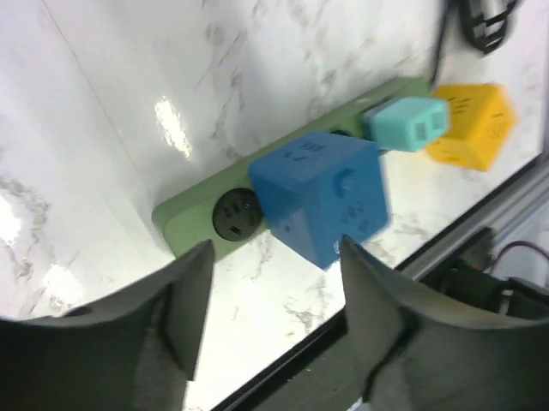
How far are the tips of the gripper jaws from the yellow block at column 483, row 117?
That's about 0.247 m.
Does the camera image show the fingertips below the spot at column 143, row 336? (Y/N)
N.
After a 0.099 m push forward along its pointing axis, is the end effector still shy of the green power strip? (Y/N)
N.
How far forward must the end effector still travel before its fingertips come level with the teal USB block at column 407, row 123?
Something like 0.101 m.
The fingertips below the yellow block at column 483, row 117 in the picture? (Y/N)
Y.
